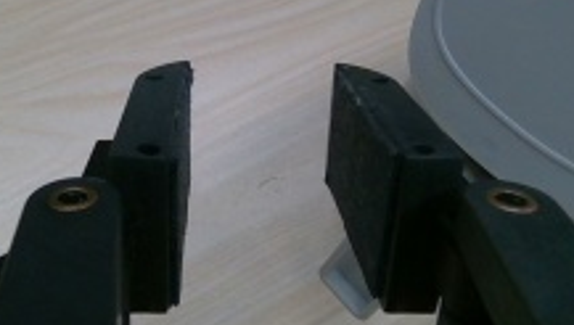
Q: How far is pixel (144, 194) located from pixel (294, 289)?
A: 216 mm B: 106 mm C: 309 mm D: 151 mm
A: D
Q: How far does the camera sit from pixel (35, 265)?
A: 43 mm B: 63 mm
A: B
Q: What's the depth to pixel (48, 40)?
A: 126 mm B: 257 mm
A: B
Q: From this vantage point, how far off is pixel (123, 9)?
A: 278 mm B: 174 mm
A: A
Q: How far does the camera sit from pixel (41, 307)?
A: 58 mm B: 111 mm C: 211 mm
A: A
